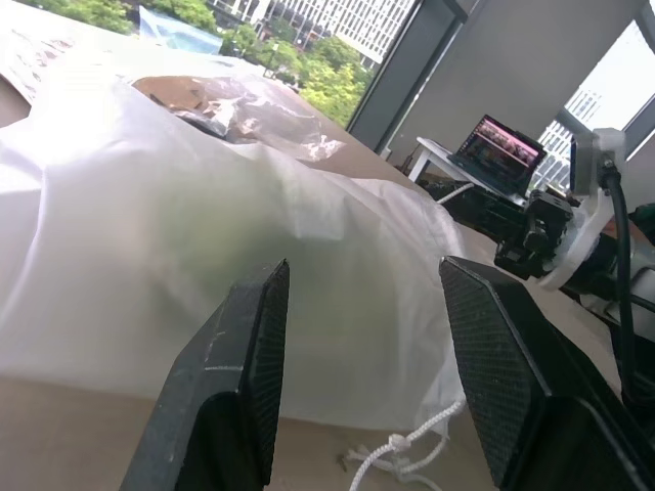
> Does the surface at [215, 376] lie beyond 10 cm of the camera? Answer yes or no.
no
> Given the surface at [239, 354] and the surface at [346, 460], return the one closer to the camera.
the surface at [239, 354]
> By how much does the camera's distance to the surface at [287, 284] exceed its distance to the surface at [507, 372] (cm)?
2.9 cm
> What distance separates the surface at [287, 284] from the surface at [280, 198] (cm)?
5.9 cm
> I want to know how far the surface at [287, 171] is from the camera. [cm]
15.7 cm
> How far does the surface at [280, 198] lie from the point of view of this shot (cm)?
14.8 cm
